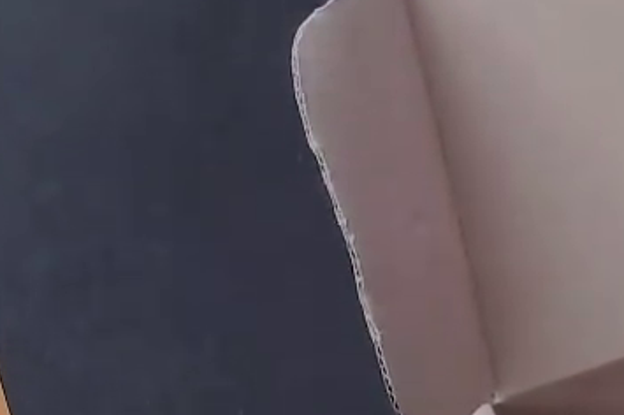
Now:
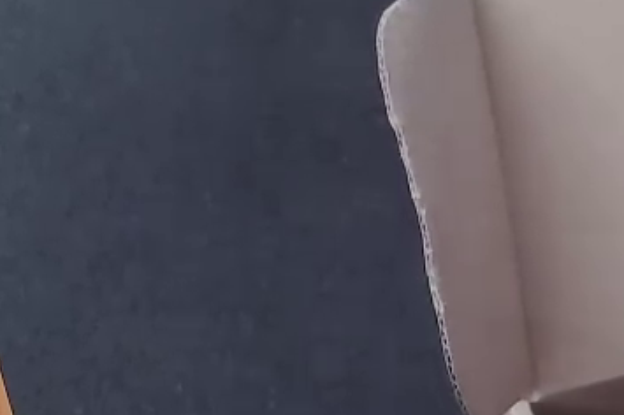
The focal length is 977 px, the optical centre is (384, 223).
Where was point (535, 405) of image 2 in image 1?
[498, 407]
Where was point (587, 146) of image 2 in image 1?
[535, 136]
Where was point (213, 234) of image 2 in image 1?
[173, 246]
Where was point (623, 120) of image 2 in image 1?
[570, 105]
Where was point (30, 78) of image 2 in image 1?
out of view
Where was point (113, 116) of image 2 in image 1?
[67, 133]
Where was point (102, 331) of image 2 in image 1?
[70, 353]
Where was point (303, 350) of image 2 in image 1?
[270, 357]
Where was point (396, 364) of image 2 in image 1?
[365, 364]
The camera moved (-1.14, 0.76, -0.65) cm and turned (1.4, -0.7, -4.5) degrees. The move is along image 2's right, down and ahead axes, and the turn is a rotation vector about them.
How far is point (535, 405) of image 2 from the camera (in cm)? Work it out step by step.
Same point in image 1: (498, 407)
Lens distortion: small
With the camera's turn undone = (498, 407) rotated by (-1.4, 0.7, 4.5) degrees = (495, 441)
Shift in x = 495 − 535 = -40 px
Pixels from centre = 495 − 384 = 111 px
Depth = (focal length × move right − pixels from centre × move ahead) / shift = (977 × (-1.14) − 111 × (-0.65)) / (-40) = (-1113.78 − (-72.15)) / (-40) = -1041.63 / (-40) = 26.0 cm
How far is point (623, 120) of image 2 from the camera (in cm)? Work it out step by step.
Same point in image 1: (570, 105)
Lens distortion: too large to triangulate
Estimated depth ≈ 26.8 cm
